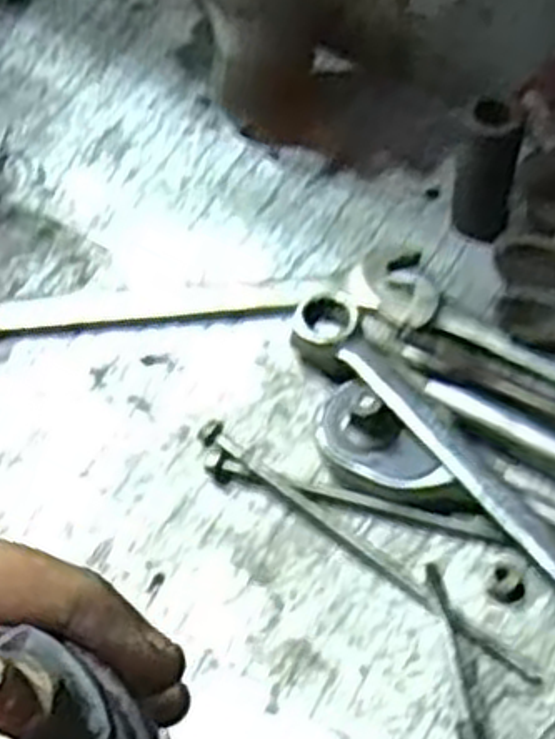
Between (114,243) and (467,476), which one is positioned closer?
(467,476)

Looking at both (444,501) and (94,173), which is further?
(94,173)

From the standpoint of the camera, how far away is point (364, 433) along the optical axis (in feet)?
1.533

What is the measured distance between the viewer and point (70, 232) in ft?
1.828

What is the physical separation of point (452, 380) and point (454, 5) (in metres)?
0.185

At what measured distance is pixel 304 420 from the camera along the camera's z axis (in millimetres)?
497

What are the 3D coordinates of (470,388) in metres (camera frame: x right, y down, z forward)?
(0.081, 0.008, 0.480)

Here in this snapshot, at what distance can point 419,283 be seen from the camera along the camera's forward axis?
0.514 m

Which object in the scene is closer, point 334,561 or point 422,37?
point 334,561

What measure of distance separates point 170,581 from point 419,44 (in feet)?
0.955

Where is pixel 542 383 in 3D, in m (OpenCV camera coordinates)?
(0.115, 0.006, 0.498)

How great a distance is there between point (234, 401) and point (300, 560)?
8.0 centimetres

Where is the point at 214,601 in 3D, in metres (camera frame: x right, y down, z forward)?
(-0.025, 0.092, 0.455)

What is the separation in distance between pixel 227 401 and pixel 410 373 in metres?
0.083

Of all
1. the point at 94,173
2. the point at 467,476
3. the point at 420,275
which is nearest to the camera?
the point at 467,476

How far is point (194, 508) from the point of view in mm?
477

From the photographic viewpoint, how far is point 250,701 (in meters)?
0.433

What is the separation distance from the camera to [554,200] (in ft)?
1.592

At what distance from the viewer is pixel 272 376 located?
1.666ft

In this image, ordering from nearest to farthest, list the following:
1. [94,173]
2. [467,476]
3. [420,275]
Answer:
1. [467,476]
2. [420,275]
3. [94,173]

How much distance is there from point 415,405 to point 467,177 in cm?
11.8

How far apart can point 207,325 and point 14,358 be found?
0.291 ft

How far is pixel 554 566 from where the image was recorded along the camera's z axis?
0.432 metres
